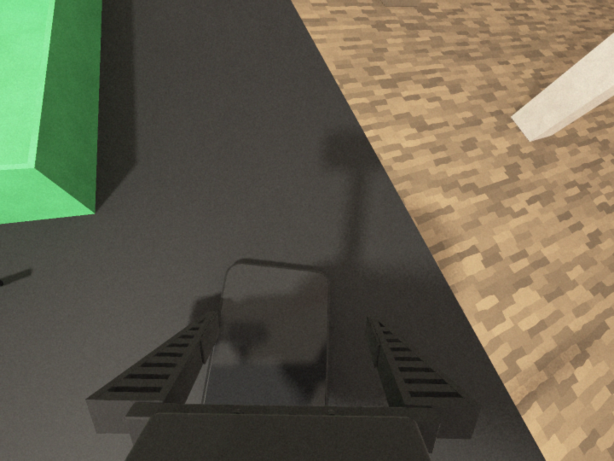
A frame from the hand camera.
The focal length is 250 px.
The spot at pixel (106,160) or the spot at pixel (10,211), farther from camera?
the spot at pixel (106,160)
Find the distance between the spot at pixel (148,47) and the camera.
0.239m
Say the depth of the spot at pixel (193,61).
0.244m
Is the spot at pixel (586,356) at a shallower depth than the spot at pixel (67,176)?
no
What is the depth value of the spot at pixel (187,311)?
0.166m
